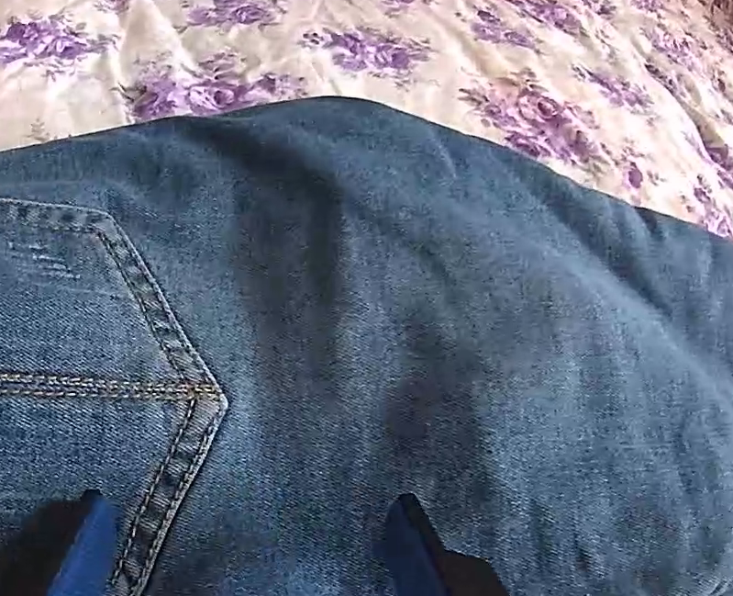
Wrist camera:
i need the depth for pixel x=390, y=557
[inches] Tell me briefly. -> The distance from the camera to pixel x=390, y=557 is 4.1 inches.
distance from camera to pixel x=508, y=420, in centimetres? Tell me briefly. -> Pixel x=508, y=420 lies at roughly 13.2 centimetres from the camera.
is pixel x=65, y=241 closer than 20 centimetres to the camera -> Yes
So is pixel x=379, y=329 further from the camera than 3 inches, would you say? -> Yes
